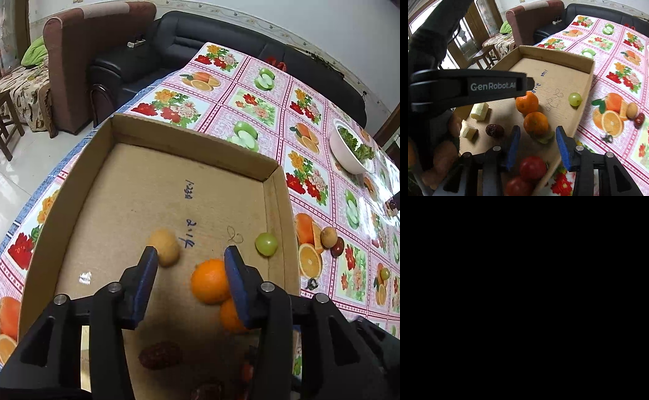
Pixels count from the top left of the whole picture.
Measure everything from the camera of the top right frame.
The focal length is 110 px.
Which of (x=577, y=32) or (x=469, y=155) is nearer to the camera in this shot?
(x=469, y=155)

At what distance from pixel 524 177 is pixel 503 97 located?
9.7 centimetres

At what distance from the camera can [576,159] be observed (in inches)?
2.58

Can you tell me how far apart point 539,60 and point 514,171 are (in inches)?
9.88

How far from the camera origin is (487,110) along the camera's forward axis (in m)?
0.202

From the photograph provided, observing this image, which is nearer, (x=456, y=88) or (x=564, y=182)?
(x=456, y=88)

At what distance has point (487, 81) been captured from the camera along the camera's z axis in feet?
0.182

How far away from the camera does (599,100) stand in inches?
6.23

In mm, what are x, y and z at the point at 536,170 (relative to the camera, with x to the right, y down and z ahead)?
(8, 80, 96)

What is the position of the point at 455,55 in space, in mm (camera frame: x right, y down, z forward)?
(-1964, -1118, 2132)

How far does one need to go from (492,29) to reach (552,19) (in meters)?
2.099

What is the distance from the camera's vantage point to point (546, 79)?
0.213 meters

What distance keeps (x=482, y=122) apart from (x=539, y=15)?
4.734 feet

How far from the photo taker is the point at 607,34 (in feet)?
0.881

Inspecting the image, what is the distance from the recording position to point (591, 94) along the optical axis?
17.1cm

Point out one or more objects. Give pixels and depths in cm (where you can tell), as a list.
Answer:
- small brown fruit (632,110)
- shallow cardboard box (558,55): 22.0 cm
- green grape (575,99): 15.4 cm
- dark date (493,130): 15.2 cm
- red date (639,119)

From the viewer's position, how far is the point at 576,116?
137mm

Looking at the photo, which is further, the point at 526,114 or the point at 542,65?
the point at 542,65
